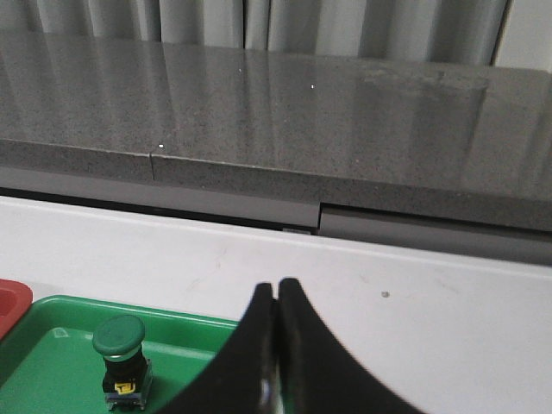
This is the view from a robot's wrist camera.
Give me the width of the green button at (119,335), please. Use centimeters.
3.8
